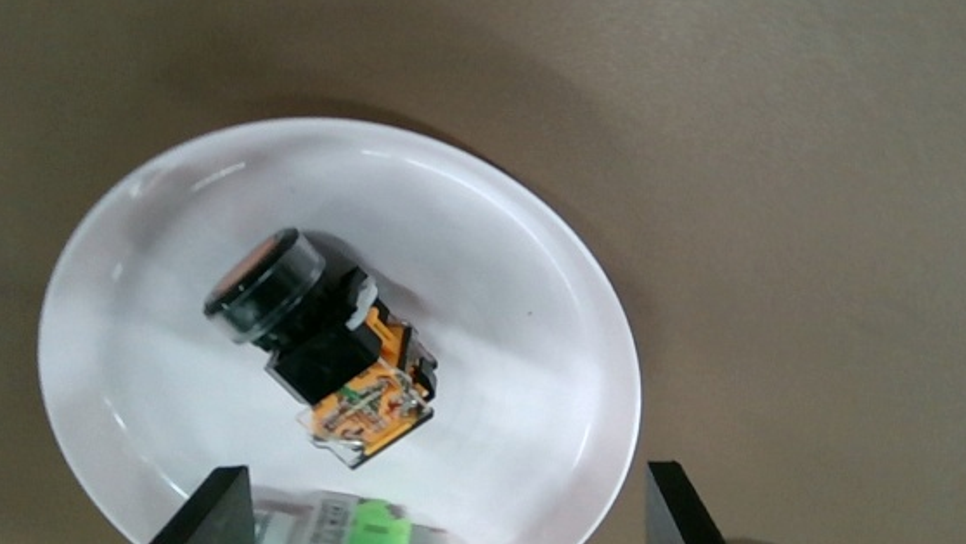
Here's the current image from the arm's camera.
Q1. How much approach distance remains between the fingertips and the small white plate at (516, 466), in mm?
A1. 67 mm.

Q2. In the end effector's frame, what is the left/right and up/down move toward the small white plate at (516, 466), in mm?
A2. Right: 20 mm, then down: 31 mm.

